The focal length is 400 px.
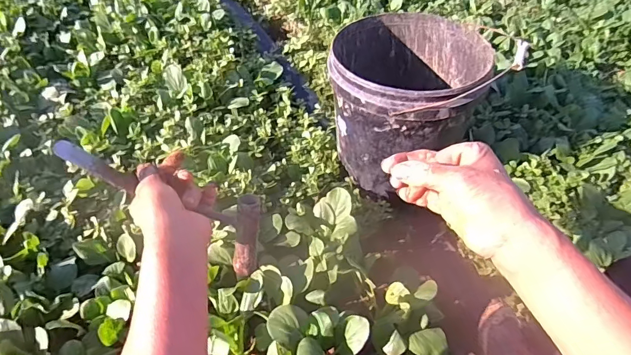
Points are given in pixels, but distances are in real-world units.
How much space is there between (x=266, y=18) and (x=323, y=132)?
0.874m

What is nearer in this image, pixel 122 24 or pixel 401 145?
pixel 401 145

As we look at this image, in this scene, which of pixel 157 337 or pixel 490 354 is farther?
pixel 490 354

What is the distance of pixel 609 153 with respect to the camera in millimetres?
1009

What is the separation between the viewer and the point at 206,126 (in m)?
1.065

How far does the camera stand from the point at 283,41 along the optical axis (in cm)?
157.7

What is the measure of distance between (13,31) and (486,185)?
1645mm

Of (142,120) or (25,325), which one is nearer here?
(25,325)

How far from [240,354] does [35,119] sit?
0.853 meters

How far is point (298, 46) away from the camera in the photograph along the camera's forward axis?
59.29 inches

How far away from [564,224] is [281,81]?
87.8 centimetres

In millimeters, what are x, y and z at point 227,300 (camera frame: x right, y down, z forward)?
(-163, 228, 740)

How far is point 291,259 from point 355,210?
232 mm

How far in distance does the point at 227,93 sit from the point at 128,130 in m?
0.290

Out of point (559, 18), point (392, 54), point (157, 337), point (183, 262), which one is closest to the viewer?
point (157, 337)

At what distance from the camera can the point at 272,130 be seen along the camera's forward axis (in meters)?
1.107

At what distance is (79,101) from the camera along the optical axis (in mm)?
1161

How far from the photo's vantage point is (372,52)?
3.192ft

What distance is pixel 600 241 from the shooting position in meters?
0.831

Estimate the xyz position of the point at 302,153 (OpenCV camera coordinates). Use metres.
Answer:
(-0.035, -0.062, 1.052)

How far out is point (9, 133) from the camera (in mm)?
1027

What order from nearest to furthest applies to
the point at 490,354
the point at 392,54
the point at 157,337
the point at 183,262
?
1. the point at 157,337
2. the point at 183,262
3. the point at 490,354
4. the point at 392,54

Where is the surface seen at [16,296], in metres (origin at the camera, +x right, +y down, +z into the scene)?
(-0.540, 0.215, 0.724)
